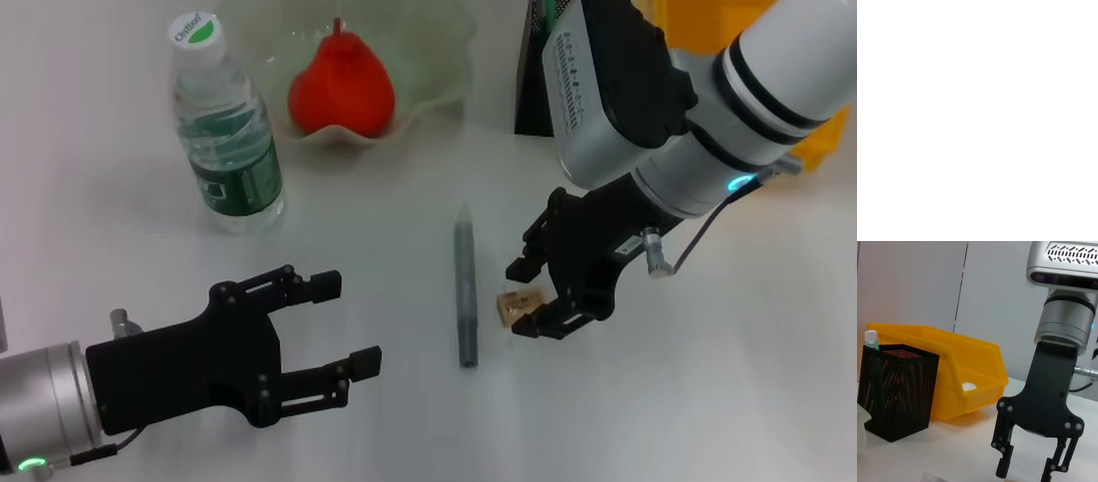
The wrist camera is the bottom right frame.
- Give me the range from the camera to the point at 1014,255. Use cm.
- Approximately 82.4 centimetres.
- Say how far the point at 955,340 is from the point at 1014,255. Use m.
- Best guess: 0.372 metres.
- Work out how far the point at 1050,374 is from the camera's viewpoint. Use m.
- 0.272 metres from the camera.
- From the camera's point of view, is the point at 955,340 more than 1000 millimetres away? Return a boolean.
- false
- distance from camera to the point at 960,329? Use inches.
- 35.2 inches or so.
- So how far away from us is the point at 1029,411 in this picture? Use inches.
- 10.6 inches from the camera.
